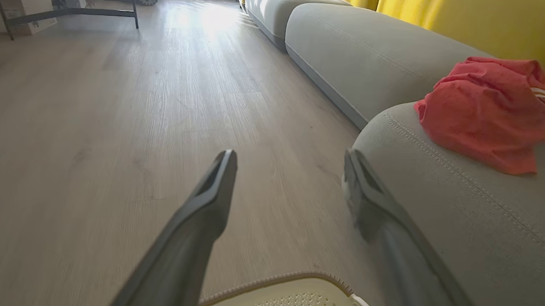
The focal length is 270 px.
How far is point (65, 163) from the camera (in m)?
0.779
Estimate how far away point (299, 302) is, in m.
0.443
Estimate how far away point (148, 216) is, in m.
0.668
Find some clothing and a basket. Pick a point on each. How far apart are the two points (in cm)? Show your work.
Clothing: at (488, 111), depth ≈ 41.0 cm
Basket: at (277, 305), depth ≈ 42.6 cm
Offset in the image plane ≈ 44.9 cm
Depth offset = 42.6 − 41.0 = 1.6 cm
Total distance = √(offset in the image plane² + depth offset²) = √(44.9² + 1.6²) = 44.9 cm
